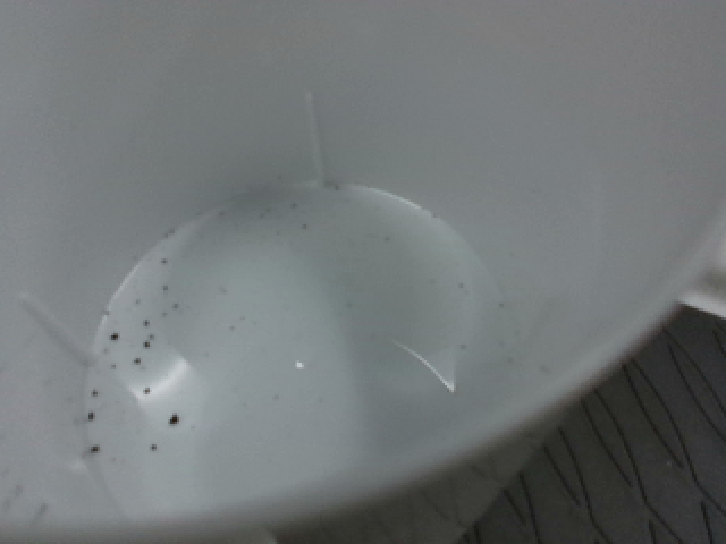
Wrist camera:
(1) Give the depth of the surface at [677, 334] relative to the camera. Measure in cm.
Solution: 13.5
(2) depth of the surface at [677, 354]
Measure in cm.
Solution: 13.3
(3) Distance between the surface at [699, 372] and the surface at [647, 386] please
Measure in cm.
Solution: 1.1
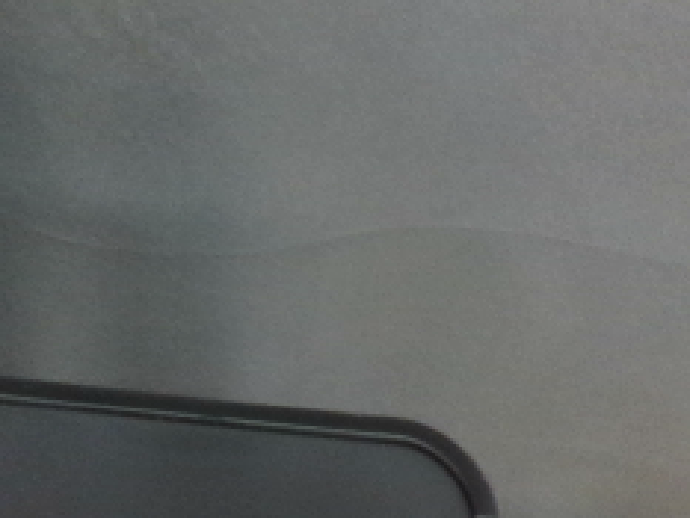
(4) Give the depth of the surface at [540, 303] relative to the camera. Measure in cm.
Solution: 38.8
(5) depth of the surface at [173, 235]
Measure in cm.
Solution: 33.4
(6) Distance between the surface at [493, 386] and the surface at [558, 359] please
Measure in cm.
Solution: 3.3
